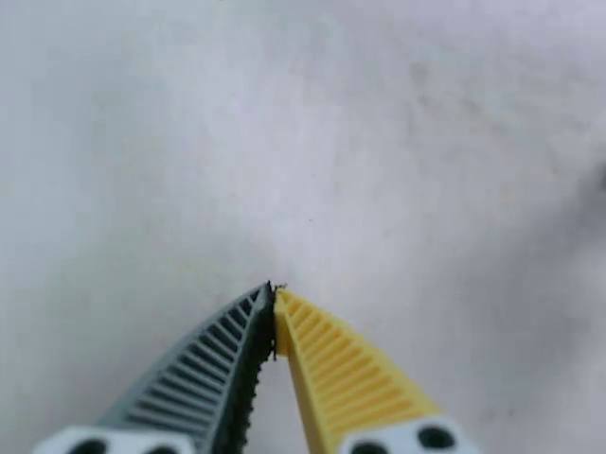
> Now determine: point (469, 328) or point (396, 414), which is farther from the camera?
point (469, 328)
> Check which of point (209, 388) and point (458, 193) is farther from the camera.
point (458, 193)
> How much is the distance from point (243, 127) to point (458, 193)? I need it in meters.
0.101
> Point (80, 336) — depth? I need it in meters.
0.186
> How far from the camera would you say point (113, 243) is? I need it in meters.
0.196
